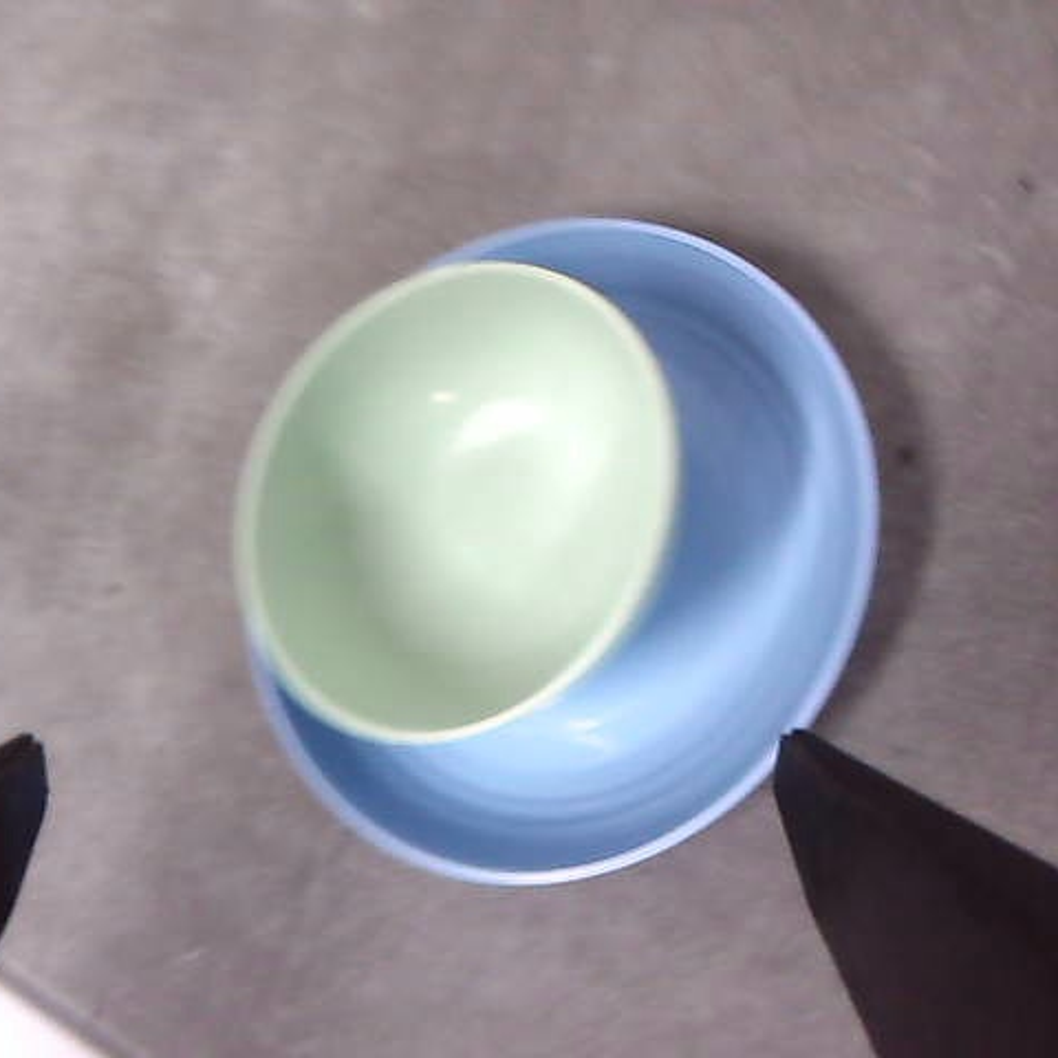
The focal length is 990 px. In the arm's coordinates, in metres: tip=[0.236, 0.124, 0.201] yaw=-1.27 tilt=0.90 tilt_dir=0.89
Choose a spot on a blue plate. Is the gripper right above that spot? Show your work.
Blue plate: at (770, 552)
Spot straight below the gripper: (794, 829)
Gap right in the picture ≈ 0.004 m
Gap up in the picture ≈ 0.074 m
Picture right, in the arm's axes = (cos(yaw), sin(yaw)) = (cos(-1.27), sin(-1.27)) = (0.296, -0.955)
Picture up, in the arm's axes = (-sin(yaw), cos(yaw)) = (0.955, 0.296)
Move = gap right · picture right + gap up · picture up = 0.004 · (0.296, -0.955) + 0.074 · (0.955, 0.296) = (0.072, 0.018) m
Target = tip + move = (0.236, 0.124) + (0.072, 0.018) = (0.308, 0.142) m
Length of the move = √(0.072² + 0.018²) = 0.074 m
Lined up (within 0.02 m)? 0.074 ≥ 0.02, so no
